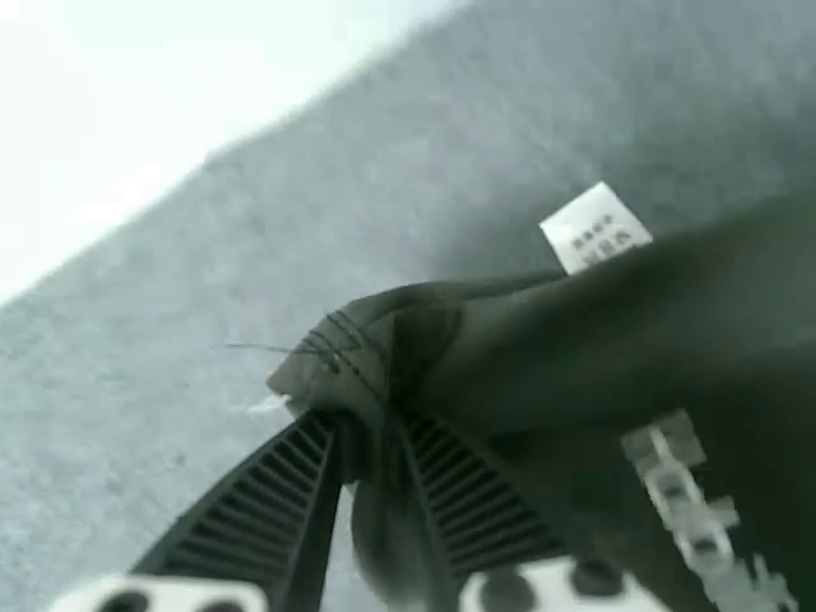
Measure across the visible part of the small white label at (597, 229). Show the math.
True size ≈ 2.8 cm
Opposite edges: (557, 255), (629, 209)
Size in pixels = √((629 - 557)² + (255 - 209)²) = 85 px
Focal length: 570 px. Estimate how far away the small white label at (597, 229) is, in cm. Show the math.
Depth = focal length × true size / size in pixels = 570 × 2.8 / 85 = 18.8 cm
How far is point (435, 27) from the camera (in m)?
0.246
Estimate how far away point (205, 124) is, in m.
0.275
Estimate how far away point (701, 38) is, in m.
0.203
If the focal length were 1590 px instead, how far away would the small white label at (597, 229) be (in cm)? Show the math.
Depth = focal length × true size / size in pixels = 1590 × 2.8 / 85 = 52.4 cm
